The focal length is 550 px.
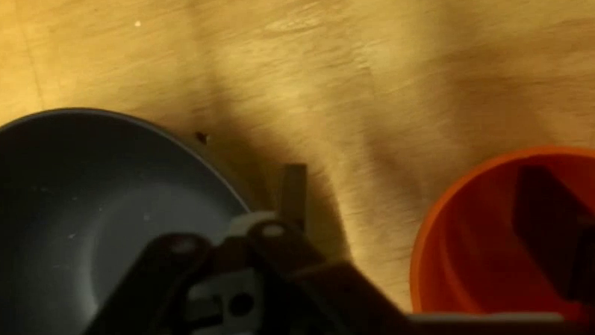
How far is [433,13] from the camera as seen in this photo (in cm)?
22.8

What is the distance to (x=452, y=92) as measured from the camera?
0.231m

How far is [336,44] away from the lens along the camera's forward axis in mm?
242

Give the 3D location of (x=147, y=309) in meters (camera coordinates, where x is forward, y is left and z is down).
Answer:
(0.097, 0.026, 0.024)

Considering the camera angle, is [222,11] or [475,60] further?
[222,11]

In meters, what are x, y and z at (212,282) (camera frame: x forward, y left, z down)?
(0.113, 0.017, 0.023)

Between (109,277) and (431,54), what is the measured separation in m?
0.195

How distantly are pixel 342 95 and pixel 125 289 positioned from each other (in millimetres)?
160

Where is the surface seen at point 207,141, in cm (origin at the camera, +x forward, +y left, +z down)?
(26.7, 4.4, -1.3)

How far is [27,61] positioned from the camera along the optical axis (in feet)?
0.955

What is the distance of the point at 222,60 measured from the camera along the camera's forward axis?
0.259 m

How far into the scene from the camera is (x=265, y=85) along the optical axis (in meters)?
0.255

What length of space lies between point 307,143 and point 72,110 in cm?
10.0

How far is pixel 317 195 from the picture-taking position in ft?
0.835

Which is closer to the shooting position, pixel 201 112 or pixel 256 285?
pixel 256 285

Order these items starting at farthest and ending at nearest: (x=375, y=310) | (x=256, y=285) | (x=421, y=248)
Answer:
1. (x=421, y=248)
2. (x=256, y=285)
3. (x=375, y=310)

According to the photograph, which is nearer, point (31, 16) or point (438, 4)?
point (438, 4)

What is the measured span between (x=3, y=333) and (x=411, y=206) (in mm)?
199

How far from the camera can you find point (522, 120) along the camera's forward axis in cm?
22.4

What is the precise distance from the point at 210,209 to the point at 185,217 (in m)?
0.015

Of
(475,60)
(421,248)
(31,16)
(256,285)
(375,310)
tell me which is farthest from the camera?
(31,16)

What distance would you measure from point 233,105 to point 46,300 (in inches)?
5.31

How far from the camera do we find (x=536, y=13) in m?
0.217
